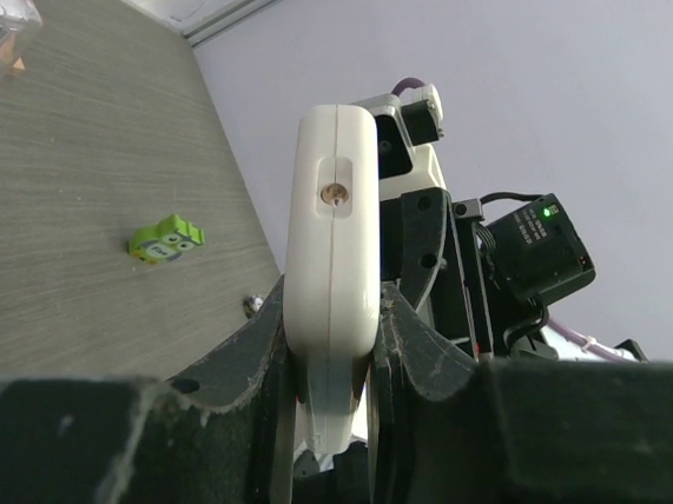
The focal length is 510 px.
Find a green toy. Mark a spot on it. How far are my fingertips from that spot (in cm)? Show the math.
Where the fingertips would meet: pixel (338, 285), depth ≈ 14.9 cm
Green toy: pixel (160, 241), depth ≈ 53.4 cm
Ahead = object depth - fingertip depth = 53.4 - 14.9 = 38.5 cm
Right of the fingertips ≈ -19.5 cm
Down from the fingertips ≈ 0.2 cm
Straight-line distance = √(ahead² + right² + down²) = √(38.5² + (-19.5)² + 0.2²) = 43.2 cm
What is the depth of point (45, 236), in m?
0.448
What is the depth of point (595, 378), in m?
0.034
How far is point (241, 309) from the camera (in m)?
0.718
